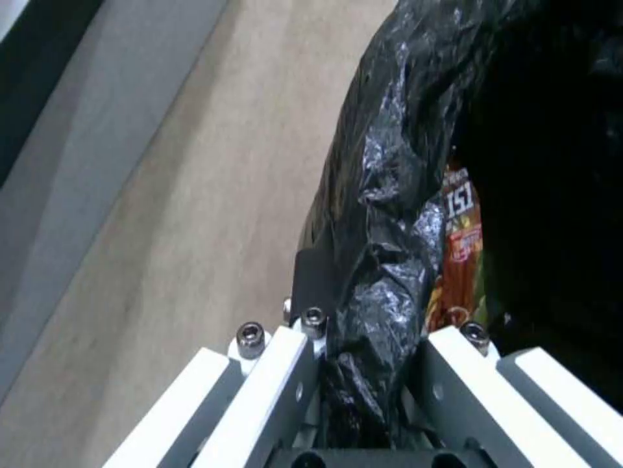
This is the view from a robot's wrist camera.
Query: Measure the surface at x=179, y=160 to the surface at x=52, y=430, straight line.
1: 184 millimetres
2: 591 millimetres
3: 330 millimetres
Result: 3
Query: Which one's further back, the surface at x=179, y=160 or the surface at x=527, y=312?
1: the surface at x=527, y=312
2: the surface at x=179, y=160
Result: 2
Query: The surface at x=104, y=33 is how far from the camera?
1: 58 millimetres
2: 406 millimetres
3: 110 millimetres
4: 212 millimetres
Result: 2
